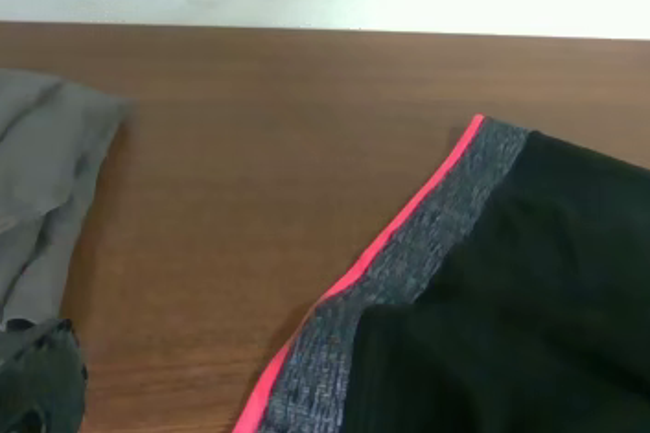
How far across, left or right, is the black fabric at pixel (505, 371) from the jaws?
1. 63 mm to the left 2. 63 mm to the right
2.
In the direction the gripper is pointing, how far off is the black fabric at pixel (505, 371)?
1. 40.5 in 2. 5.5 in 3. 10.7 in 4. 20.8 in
2.
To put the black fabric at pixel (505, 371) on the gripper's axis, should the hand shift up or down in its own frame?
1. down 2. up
1.
